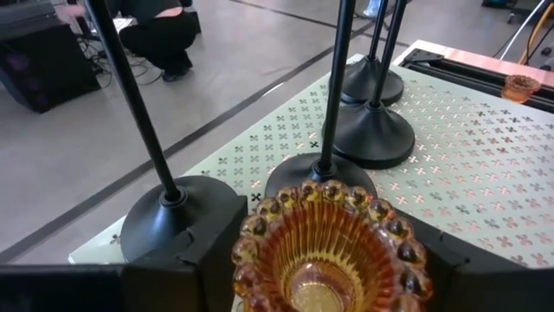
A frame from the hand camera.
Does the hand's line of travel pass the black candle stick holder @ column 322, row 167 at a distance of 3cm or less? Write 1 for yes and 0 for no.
1

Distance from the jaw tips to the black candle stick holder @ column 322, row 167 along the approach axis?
4.7cm.

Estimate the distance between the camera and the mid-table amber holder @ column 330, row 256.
7.1cm.

